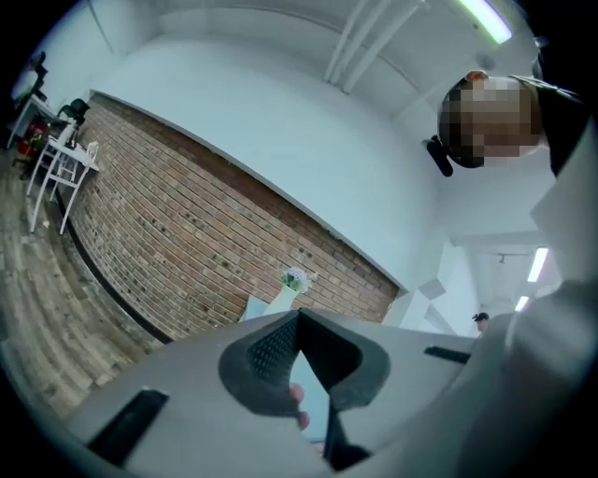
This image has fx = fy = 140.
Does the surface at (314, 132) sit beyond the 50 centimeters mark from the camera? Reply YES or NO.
YES
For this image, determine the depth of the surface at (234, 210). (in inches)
34.6
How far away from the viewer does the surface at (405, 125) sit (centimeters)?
127.1
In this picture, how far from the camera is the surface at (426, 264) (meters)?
1.123
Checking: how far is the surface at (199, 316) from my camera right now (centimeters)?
78.2
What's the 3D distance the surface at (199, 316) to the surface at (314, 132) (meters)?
1.572
